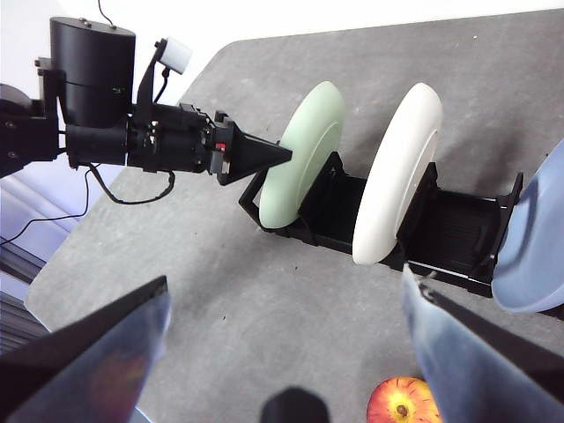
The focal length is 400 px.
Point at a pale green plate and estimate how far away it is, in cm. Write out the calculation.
Pixel: (304, 154)
Endpoints: (261, 224), (338, 90)
Size in the image = √((338 - 261)² + (224 - 90)²) = 155 px
Physical size ≈ 18.1 cm
Depth = focal length × physical size / size in the image = 400 × 18.1 / 155 = 46.7 cm
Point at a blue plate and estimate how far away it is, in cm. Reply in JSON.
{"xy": [529, 256], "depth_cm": 40.4}
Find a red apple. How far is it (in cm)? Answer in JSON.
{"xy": [404, 401], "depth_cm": 35.0}
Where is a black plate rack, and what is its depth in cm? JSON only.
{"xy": [441, 238], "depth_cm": 47.3}
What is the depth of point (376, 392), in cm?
36.7
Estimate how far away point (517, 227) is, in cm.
42.6
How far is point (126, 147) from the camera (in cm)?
35.5
